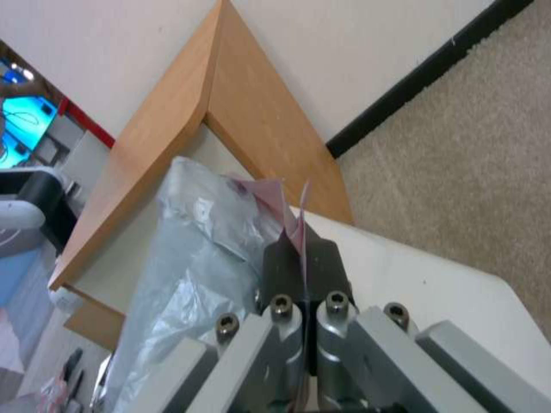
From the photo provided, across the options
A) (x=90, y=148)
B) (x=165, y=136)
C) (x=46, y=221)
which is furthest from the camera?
(x=46, y=221)

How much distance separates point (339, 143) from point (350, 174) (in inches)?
2.96

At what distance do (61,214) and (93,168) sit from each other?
0.835 m

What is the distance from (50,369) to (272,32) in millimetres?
2120

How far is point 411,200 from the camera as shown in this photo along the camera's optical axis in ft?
2.021

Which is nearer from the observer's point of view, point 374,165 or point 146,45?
point 146,45

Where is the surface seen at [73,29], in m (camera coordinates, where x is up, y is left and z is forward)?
(0.281, 0.430, 0.590)

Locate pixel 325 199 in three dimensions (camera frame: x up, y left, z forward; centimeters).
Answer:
(1.1, -9.7, 56.9)

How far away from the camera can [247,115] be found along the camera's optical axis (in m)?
0.407

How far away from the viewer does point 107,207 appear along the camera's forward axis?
40.8 cm

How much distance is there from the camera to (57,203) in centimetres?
157.9

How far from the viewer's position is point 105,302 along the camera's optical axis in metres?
0.510

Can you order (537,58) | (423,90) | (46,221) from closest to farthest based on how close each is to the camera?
1. (537,58)
2. (423,90)
3. (46,221)

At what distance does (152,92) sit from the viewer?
25.50 inches

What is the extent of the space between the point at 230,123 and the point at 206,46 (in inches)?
5.37

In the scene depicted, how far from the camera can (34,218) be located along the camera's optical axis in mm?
1444

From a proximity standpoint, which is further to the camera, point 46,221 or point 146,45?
point 46,221

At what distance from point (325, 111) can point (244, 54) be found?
30.0cm

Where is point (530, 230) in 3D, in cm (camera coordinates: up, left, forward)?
(-2.9, -41.6, 46.3)

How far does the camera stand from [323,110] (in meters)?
0.736

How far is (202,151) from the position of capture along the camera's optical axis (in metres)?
0.350

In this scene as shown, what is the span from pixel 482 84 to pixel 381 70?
215 mm

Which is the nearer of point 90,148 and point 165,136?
point 165,136
